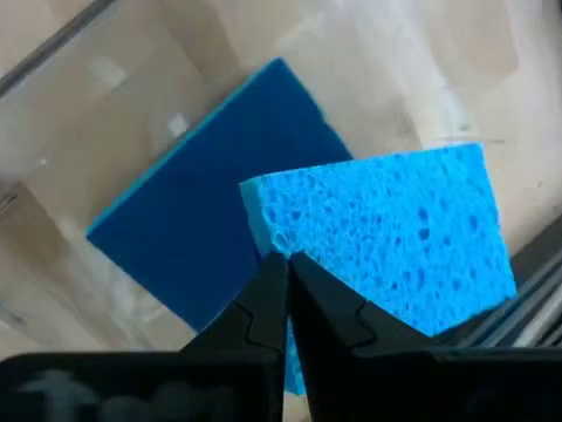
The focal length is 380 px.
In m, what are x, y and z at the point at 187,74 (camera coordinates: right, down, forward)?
(-0.037, -0.055, 0.151)

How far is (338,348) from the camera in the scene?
6.5 cm

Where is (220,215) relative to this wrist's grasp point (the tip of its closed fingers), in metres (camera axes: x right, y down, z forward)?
(-0.029, -0.017, 0.045)

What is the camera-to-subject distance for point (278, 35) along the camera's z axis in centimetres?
16.4

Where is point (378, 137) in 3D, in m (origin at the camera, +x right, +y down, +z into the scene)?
(0.049, -0.037, 0.196)

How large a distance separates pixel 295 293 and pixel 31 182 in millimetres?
108

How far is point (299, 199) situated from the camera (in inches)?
4.22

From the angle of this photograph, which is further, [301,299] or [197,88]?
[197,88]

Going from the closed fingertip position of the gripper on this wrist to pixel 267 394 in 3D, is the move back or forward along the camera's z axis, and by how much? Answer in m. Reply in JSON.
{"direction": "back", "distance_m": 0.075}

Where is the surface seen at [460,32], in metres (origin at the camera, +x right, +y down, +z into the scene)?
(0.095, -0.095, 0.206)

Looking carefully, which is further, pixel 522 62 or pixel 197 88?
pixel 522 62

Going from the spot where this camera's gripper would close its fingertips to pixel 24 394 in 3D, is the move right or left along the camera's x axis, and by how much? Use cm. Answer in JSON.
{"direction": "left", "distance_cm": 2.7}

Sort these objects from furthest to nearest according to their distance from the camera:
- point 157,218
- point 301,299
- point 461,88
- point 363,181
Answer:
point 461,88 > point 157,218 > point 363,181 > point 301,299

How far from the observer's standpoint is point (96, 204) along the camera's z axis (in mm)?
145

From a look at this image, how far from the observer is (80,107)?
13.7cm

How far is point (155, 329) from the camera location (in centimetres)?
16.4

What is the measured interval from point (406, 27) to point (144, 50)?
0.128 meters

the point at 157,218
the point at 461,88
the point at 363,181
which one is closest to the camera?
the point at 363,181

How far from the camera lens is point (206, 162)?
149 millimetres

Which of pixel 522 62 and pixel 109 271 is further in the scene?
pixel 522 62

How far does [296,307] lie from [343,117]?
11.7 cm

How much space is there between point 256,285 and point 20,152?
0.107 meters

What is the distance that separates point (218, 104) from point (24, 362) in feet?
0.451

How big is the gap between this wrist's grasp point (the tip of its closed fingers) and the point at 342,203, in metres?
0.025

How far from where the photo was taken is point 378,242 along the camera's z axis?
0.118 meters

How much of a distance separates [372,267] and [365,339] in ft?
0.180

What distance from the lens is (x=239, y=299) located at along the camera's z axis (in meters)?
0.076
